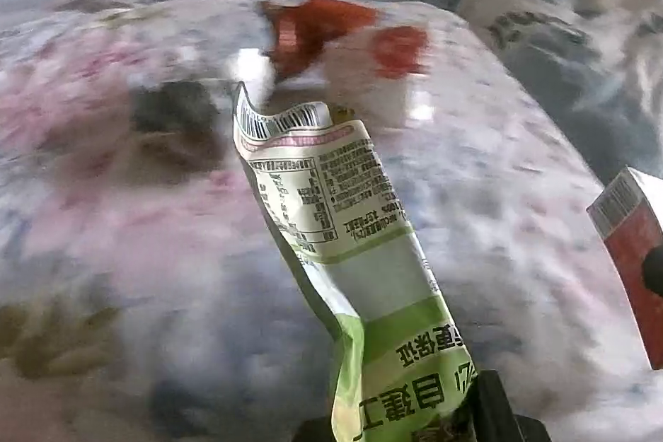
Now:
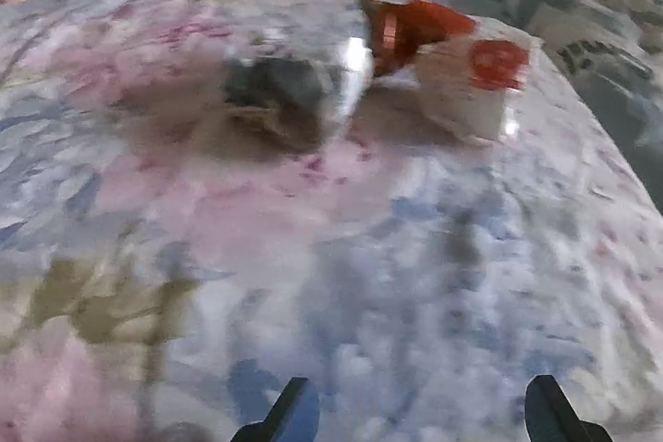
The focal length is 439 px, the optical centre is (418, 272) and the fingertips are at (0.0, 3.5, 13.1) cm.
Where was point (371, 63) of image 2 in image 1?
[271, 70]
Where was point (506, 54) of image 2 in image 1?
[406, 39]
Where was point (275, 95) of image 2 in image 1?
[178, 117]
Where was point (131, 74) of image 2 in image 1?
[55, 114]
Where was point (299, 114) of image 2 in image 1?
[200, 133]
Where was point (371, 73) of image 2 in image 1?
[272, 79]
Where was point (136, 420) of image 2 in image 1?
out of view
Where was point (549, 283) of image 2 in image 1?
[468, 268]
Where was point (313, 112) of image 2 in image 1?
[209, 130]
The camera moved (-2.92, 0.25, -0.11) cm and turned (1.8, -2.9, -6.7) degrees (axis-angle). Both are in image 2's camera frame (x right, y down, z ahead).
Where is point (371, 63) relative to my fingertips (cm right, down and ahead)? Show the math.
Match in image 1: (271, 70)
Lens distortion: too large to triangulate
Depth by eye ≈ 21.8 cm
Right of the camera ≈ -2.5 cm
Down from the camera ≈ -11.4 cm
From the fingertips = (right, down, depth) − fingertips = (-2.5, -11.4, 21.8) − (0.0, 3.5, 13.1) = (-2.5, -14.9, 8.7) cm
Between the fingers? no
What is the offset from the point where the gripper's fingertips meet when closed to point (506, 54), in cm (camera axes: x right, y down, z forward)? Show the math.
Match in image 1: (406, 39)
Lens distortion: too large to triangulate
Depth by eye ≈ 21.3 cm
Right of the camera ≈ 4.8 cm
Down from the camera ≈ -11.9 cm
From the fingertips = (right, down, depth) − fingertips = (4.8, -11.9, 21.3) − (0.0, 3.5, 13.1) = (4.8, -15.4, 8.2) cm
Between the fingers? no
